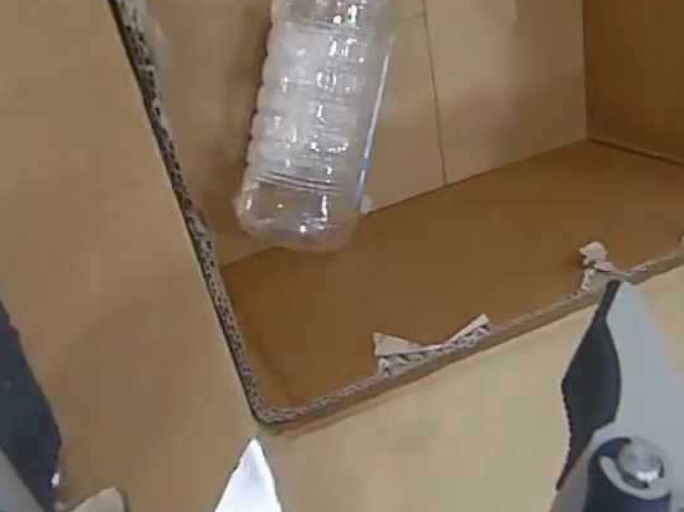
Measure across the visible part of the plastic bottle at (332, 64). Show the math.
Physical size ≈ 6.2 cm
Opposite edges: (268, 53), (385, 74)
Size in the image = sqrt((385 - 268)^2 + (74 - 53)^2) = 119 px
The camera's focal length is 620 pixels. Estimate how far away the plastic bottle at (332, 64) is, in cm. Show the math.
Depth = focal length * physical size / size in the image = 620 * 6.2 / 119 = 32.3 cm
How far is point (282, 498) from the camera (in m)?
0.242
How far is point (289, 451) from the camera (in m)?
0.243
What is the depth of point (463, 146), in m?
0.407
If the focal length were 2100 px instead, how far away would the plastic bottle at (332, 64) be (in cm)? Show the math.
Depth = focal length * physical size / size in the image = 2100 * 6.2 / 119 = 109.4 cm
